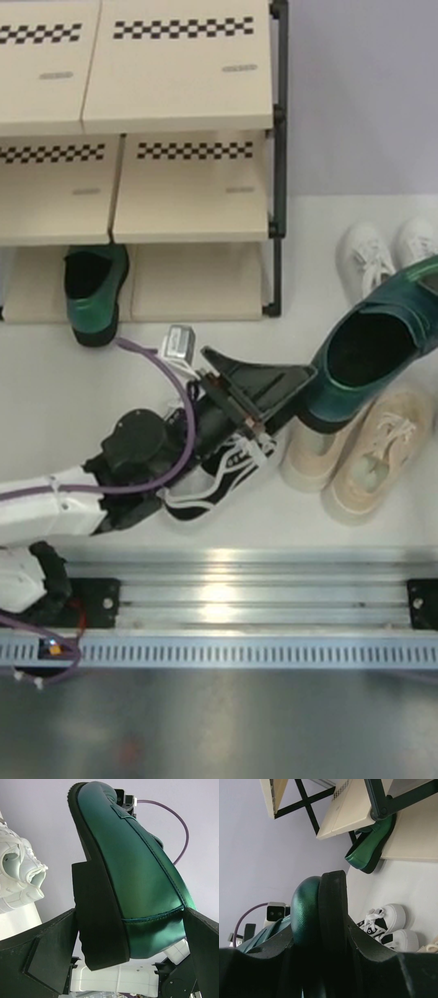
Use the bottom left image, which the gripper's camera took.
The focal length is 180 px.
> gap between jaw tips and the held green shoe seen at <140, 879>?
0.031 metres.
